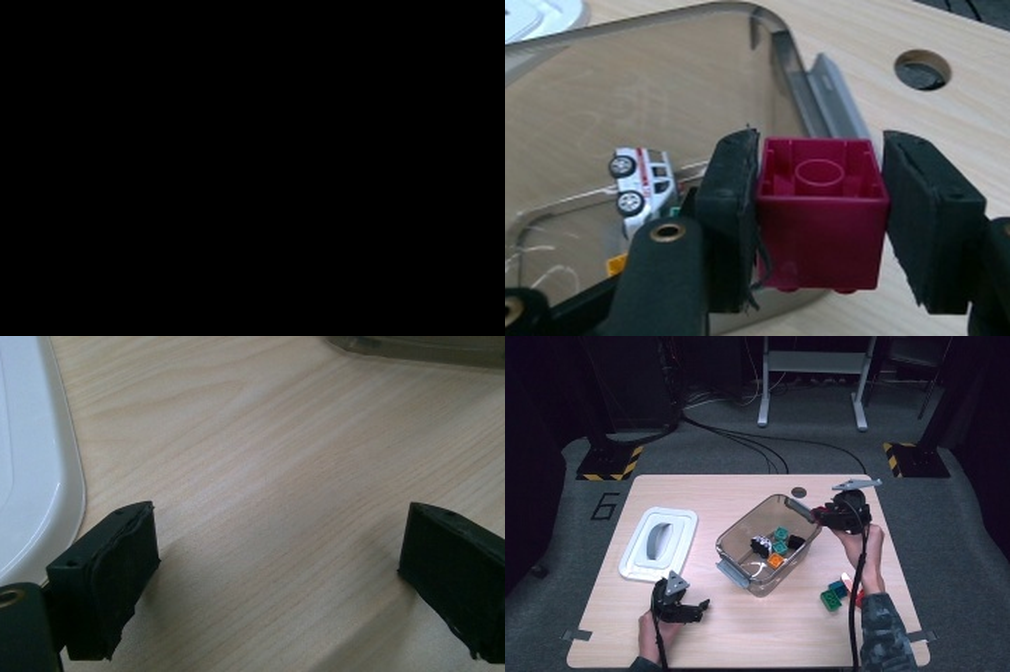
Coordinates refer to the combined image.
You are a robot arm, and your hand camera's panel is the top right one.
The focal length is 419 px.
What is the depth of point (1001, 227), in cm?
7.0
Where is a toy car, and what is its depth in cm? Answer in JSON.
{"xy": [640, 181], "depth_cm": 26.5}
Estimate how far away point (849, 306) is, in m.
0.262
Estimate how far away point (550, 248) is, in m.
0.288
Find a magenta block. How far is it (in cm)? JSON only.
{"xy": [820, 212], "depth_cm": 9.4}
